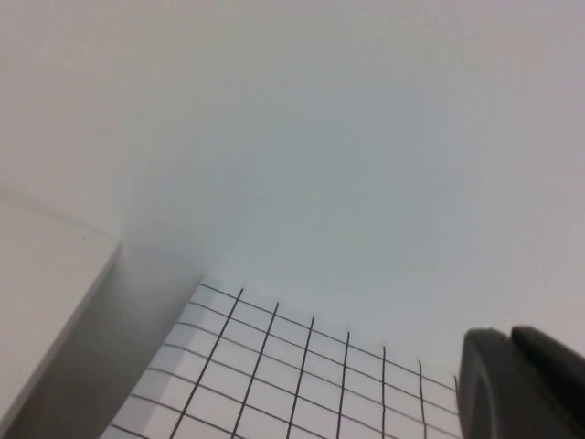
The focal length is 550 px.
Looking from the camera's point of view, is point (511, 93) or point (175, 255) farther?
point (175, 255)

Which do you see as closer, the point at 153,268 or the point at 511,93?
the point at 511,93

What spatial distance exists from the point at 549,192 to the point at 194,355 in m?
0.415

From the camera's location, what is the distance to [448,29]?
53.0 centimetres

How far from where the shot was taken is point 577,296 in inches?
25.46

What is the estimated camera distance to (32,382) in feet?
1.635

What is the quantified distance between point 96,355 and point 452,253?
500mm

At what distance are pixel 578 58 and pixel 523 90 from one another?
5.5cm

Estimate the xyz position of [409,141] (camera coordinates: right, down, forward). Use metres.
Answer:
(0.127, -0.091, 0.584)

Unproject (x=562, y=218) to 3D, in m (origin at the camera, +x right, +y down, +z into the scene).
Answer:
(0.297, -0.010, 0.603)

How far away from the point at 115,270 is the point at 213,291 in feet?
0.425

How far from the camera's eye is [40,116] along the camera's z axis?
24.58 inches

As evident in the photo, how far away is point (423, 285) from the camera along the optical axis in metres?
0.665

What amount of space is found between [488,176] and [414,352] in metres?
0.252

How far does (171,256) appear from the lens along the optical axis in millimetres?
691

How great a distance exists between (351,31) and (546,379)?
1.640 ft

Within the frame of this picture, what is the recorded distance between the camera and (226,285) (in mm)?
701

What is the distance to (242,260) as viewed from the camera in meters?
0.681

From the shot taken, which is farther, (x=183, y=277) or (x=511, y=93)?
(x=183, y=277)

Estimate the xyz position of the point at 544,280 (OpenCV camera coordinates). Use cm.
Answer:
(29.4, 6.1, 64.1)

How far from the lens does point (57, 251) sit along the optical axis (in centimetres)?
65.3
